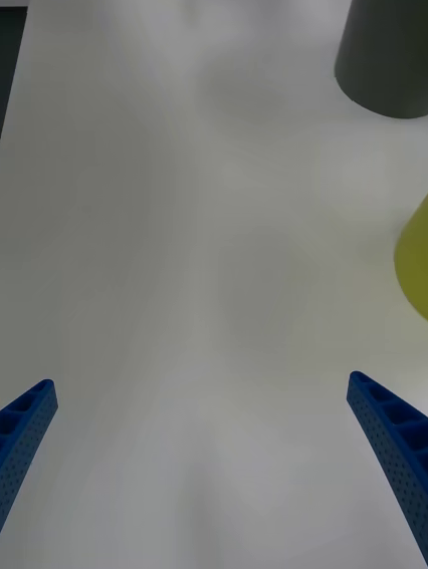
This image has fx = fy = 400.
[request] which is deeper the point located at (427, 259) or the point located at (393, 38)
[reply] the point located at (393, 38)
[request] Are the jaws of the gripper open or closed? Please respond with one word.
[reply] Open
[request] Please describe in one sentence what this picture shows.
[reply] The picture shows a pale, smooth surface with a dark gray object and a yellow object partly visible along the right side, and two blue gripper fingers at the lower edges.
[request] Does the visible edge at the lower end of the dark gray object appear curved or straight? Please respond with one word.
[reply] Curved
